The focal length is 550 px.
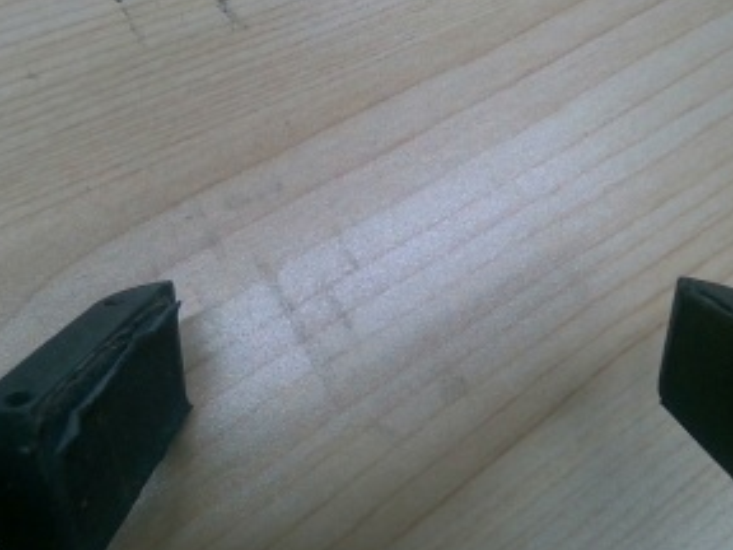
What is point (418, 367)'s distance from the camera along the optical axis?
110mm

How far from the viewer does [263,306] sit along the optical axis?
0.110 metres

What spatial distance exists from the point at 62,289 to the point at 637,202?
0.124m

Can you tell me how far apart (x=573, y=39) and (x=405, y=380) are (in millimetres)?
96

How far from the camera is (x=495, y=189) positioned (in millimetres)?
123

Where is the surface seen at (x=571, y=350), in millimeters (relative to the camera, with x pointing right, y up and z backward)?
(43, -16, -115)

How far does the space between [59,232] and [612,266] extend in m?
0.116

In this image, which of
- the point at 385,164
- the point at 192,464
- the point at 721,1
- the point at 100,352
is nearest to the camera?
the point at 100,352

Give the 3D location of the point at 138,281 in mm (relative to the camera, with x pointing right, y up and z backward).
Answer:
(-45, -1, -108)

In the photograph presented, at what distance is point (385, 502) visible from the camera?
102 millimetres

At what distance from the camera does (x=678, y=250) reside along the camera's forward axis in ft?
0.409

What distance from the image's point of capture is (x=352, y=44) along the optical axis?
13.0 centimetres

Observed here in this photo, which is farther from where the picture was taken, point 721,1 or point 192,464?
point 721,1

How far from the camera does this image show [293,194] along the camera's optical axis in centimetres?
11.7

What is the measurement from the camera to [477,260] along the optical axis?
118mm

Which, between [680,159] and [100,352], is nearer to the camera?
[100,352]

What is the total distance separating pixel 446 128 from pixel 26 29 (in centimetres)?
9.6

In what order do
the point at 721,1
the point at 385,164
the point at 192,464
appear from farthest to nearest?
the point at 721,1, the point at 385,164, the point at 192,464

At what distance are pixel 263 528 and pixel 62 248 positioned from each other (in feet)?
0.217

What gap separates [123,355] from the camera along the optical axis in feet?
0.234

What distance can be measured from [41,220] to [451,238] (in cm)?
8.3

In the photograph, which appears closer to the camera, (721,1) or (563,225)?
(563,225)

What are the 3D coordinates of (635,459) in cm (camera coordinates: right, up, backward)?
(5.4, -3.7, -11.0)
